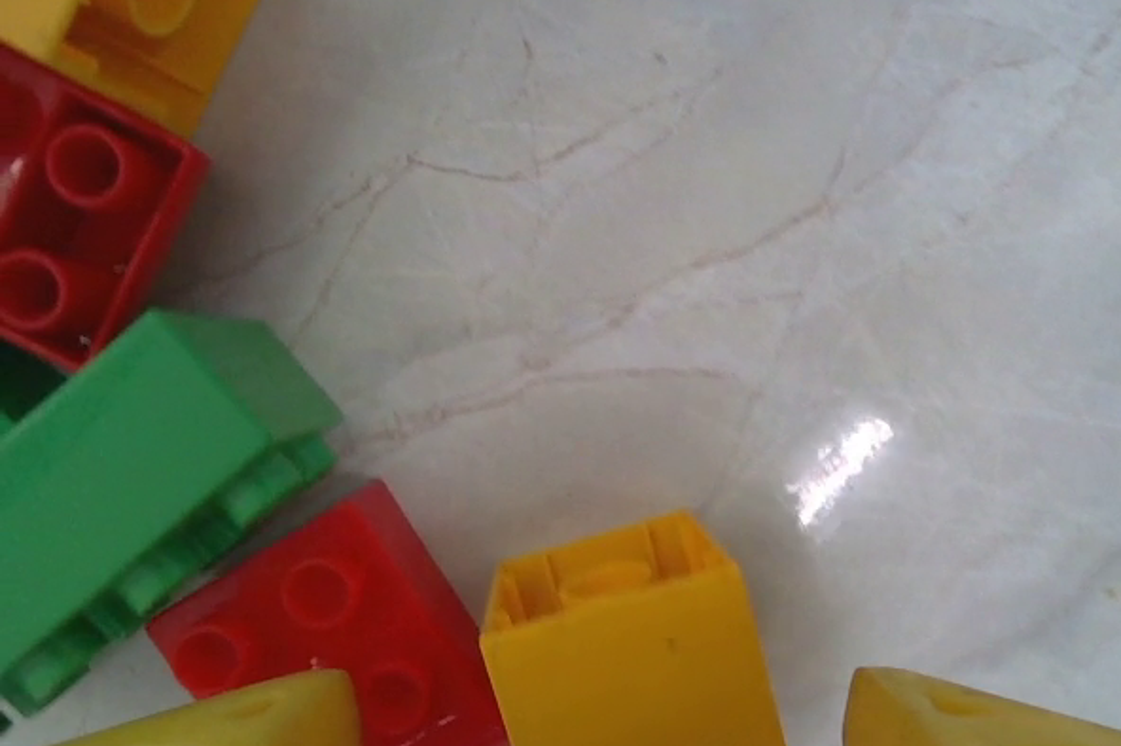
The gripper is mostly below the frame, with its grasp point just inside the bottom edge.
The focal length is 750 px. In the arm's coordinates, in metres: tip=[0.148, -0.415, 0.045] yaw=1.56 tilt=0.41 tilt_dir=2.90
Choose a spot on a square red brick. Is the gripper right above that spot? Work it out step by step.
Square red brick: at (332, 635)
Where the gripper would land: (601, 709)
Error right in the image ≈ -0.035 m
Error up in the image ≈ 0.008 m
Image right, in the arm's axes = (cos(yaw), sin(yaw)) = (cos(1.56), sin(1.56)) = (0.011, 1.000)
Image up, in the arm's axes = (-sin(yaw), cos(yaw)) = (-1.000, 0.011)
Move = error right · image right + error up · image up = -0.035 · (0.011, 1.000) + 0.008 · (-1.000, 0.011) = (-0.008, -0.035) m
New position = tip + move = (0.148, -0.415) + (-0.008, -0.035) = (0.140, -0.450) m
Distance to move = √((-0.008)² + (-0.035)²) = 0.036 m
Lined up (within 0.02 m)? 0.036 ≥ 0.02, so no
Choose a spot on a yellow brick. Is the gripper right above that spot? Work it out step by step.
Yellow brick: at (642, 710)
Where the gripper would land: (601, 709)
Error right in the image ≈ 0.005 m
Error up in the image ≈ 0.002 m
Image right, in the arm's axes = (cos(yaw), sin(yaw)) = (cos(1.56), sin(1.56)) = (0.011, 1.000)
Image up, in the arm's axes = (-sin(yaw), cos(yaw)) = (-1.000, 0.011)
Move = error right · image right + error up · image up = 0.005 · (0.011, 1.000) + 0.002 · (-1.000, 0.011) = (-0.002, 0.005) m
New position = tip + move = (0.148, -0.415) + (-0.002, 0.005) = (0.146, -0.410) m
Distance to move = √((-0.002)² + 0.005²) = 0.005 m
Lined up (within 0.02 m)? 0.005 < 0.02, so yes
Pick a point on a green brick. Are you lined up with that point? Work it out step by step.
Green brick: at (135, 476)
Where the gripper would land: (601, 709)
Error right in the image ≈ -0.052 m
Error up in the image ≈ 0.031 m
Image right, in the arm's axes = (cos(yaw), sin(yaw)) = (cos(1.56), sin(1.56)) = (0.011, 1.000)
Image up, in the arm's axes = (-sin(yaw), cos(yaw)) = (-1.000, 0.011)
Move = error right · image right + error up · image up = -0.052 · (0.011, 1.000) + 0.031 · (-1.000, 0.011) = (-0.032, -0.052) m
New position = tip + move = (0.148, -0.415) + (-0.032, -0.052) = (0.116, -0.467) m
Distance to move = √((-0.032)² + (-0.052)²) = 0.061 m
Lined up (within 0.02 m)? 0.061 ≥ 0.02, so no
